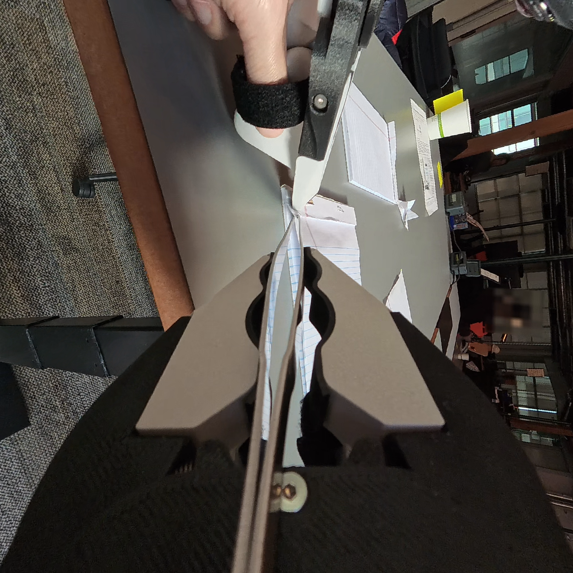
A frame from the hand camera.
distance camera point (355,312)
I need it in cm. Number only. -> 9.5
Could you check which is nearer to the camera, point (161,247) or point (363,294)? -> point (363,294)
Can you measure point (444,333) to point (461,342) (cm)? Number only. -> 360.5
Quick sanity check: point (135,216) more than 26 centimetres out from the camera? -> no
